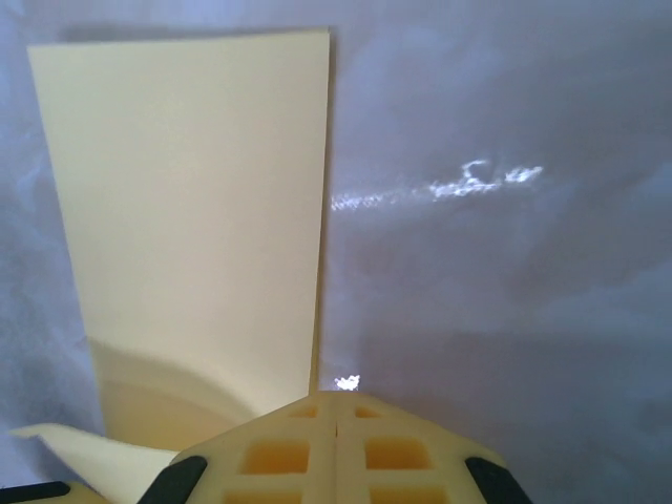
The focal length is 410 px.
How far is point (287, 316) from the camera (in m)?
0.103
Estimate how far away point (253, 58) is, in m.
0.092
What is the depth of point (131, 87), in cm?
11.3
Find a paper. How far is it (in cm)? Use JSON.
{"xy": [187, 144], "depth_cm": 10.7}
